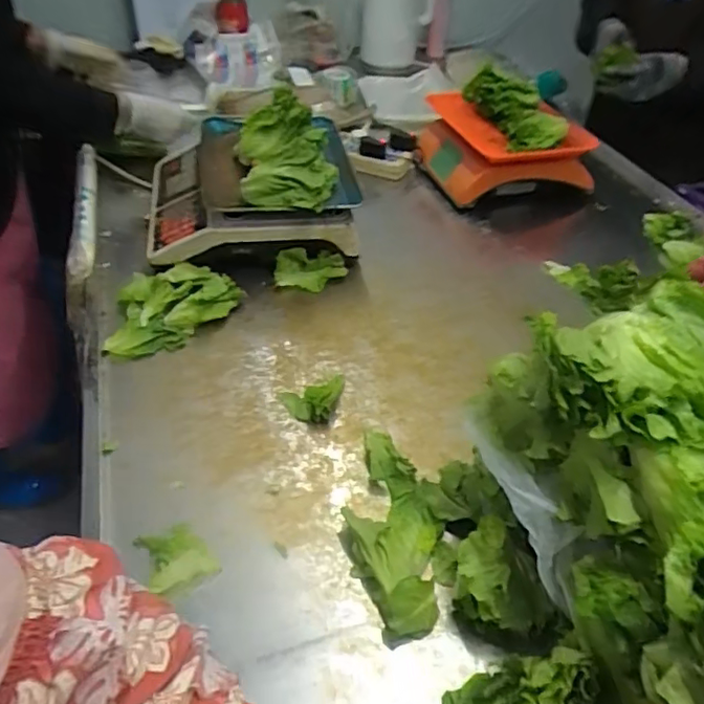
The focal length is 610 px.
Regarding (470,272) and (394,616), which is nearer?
(394,616)

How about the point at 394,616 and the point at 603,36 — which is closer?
the point at 394,616

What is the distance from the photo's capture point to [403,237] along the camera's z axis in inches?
41.77

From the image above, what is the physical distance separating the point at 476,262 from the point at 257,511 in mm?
579

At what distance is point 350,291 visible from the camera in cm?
89.5

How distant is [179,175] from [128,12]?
0.722 meters

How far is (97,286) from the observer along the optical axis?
2.737ft

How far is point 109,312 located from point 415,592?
544mm

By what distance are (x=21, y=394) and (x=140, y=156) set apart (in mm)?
532

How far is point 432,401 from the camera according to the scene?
2.440 feet

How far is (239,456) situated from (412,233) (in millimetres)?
561

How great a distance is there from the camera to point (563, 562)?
1.581 feet

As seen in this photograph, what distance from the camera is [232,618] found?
0.541 m

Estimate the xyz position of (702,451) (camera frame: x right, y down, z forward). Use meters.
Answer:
(0.237, 0.067, 0.410)

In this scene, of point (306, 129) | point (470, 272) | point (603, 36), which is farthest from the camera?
point (603, 36)

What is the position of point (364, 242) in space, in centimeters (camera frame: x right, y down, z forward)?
(2.0, -18.2, 101.2)

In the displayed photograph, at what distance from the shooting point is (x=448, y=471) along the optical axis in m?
0.654

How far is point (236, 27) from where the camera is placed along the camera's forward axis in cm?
139.3

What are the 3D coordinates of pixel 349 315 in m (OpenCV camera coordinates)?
(-0.004, -0.051, 0.851)

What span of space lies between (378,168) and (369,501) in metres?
0.726

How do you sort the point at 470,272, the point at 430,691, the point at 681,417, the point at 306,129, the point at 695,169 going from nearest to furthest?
1. the point at 681,417
2. the point at 430,691
3. the point at 306,129
4. the point at 470,272
5. the point at 695,169

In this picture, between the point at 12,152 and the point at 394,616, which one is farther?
the point at 12,152

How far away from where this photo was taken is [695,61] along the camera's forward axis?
1.117 metres
